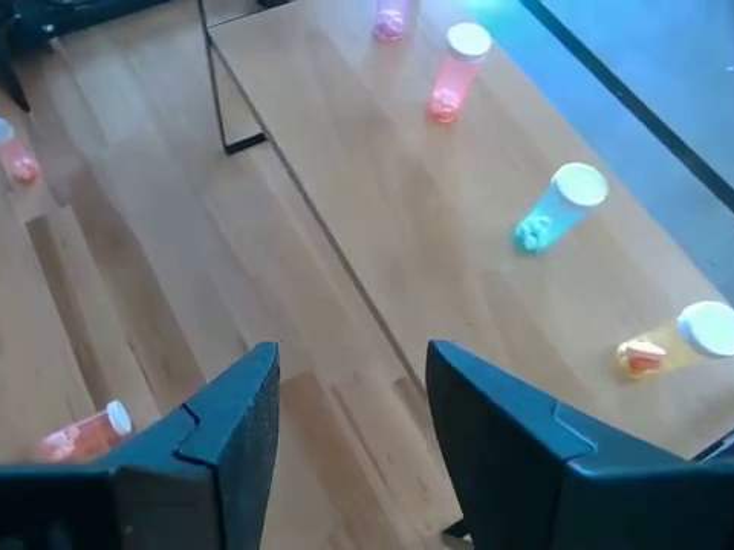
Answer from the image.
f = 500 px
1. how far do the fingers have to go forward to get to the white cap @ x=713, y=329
Projected onto the approach axis, the distance from the fingertips to the white cap @ x=713, y=329 comes to 10.8 cm.
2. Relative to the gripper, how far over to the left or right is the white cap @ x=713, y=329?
In the left-right direction, the white cap @ x=713, y=329 is displaced from the claw by 17.2 cm to the right.
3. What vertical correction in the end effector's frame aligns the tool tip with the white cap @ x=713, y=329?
The gripper's vertical error to the white cap @ x=713, y=329, expressed in its own frame, is 4.6 cm down.
